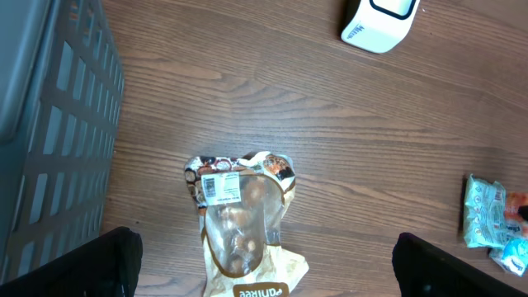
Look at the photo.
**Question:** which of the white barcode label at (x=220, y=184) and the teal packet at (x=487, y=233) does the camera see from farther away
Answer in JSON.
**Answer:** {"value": "teal packet"}

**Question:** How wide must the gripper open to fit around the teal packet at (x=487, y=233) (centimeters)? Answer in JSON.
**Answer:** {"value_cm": 6.4}

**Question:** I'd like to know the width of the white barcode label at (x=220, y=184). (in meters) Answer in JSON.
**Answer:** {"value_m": 0.047}

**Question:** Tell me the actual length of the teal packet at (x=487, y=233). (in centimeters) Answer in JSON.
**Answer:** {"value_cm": 10.9}

